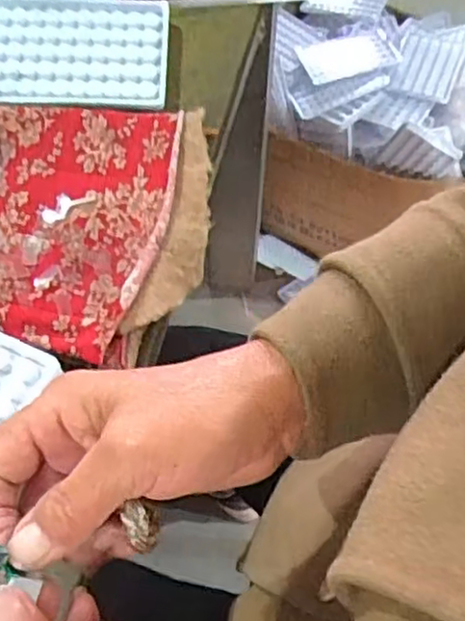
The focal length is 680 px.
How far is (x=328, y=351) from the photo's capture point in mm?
259

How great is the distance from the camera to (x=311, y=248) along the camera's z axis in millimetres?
1233

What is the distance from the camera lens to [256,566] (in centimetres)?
40.8

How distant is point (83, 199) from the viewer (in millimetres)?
428

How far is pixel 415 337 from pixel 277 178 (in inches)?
32.37

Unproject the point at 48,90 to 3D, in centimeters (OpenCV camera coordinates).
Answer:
(-12.3, -14.6, 47.1)

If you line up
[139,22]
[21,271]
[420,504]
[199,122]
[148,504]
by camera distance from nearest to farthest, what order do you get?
[420,504], [148,504], [21,271], [199,122], [139,22]

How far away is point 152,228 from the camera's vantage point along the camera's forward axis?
0.414 metres

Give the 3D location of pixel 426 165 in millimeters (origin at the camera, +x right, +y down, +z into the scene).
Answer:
(268, -199, 951)

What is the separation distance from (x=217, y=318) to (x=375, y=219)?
318 mm

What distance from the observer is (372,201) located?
1043 mm

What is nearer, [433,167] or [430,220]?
[430,220]

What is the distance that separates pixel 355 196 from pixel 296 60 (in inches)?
8.62

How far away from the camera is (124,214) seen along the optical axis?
422 millimetres

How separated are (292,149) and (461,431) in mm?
803

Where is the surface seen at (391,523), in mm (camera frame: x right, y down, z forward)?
(51, 68, 213)

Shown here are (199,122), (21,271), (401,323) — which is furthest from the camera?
(199,122)

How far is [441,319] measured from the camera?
272mm

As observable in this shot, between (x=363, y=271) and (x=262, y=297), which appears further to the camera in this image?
(x=262, y=297)

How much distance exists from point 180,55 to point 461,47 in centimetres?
64.2

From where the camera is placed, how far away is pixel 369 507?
0.743ft

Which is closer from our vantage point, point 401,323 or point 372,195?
point 401,323

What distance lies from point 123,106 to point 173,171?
0.070m
